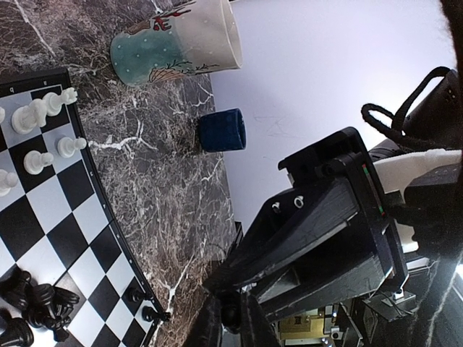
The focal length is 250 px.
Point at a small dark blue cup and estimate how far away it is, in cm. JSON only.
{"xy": [222, 130], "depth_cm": 49.4}
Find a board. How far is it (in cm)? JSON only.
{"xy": [61, 235], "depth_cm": 15.1}
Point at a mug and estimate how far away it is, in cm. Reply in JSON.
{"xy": [189, 40], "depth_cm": 21.6}
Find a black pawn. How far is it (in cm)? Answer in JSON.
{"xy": [22, 285], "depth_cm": 10.3}
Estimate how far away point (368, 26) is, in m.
0.576
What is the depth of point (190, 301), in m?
0.377
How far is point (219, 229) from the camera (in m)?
0.582
